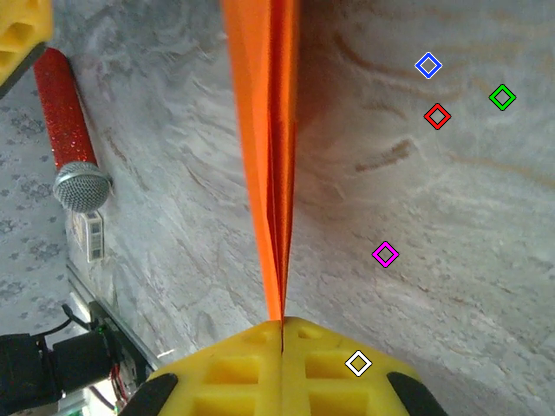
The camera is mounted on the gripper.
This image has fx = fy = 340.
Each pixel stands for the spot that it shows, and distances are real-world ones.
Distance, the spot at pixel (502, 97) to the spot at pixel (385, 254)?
That's roughly 6.0 cm.

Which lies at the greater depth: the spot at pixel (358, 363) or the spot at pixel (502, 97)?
The spot at pixel (502, 97) is the more distant one.

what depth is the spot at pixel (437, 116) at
I'd say 10.2 cm.

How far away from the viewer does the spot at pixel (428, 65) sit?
10.2 cm, roughly.

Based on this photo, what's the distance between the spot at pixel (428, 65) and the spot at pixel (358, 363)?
8.7 cm

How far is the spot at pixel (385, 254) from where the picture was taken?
12.2 cm, roughly.

